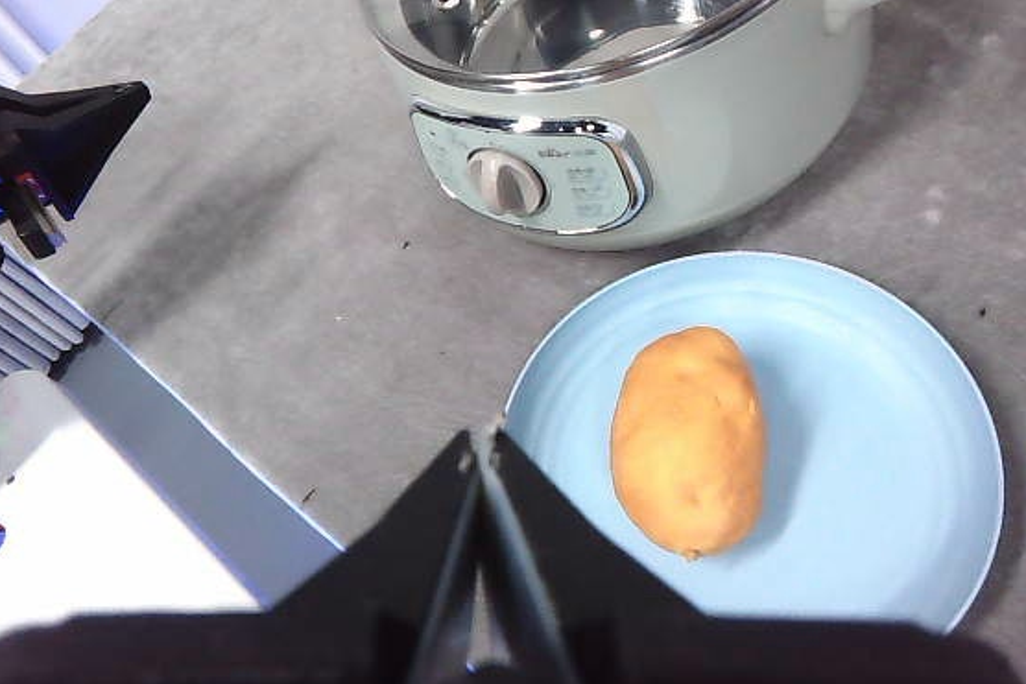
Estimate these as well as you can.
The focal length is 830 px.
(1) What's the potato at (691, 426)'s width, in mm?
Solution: 59 mm
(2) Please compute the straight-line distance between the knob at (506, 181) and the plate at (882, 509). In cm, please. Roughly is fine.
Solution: 21 cm
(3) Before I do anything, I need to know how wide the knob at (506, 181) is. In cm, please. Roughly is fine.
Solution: 4 cm
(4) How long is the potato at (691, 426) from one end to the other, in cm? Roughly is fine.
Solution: 9 cm
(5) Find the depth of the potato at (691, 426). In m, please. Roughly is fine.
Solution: 0.32 m
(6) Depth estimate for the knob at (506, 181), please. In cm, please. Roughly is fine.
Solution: 38 cm
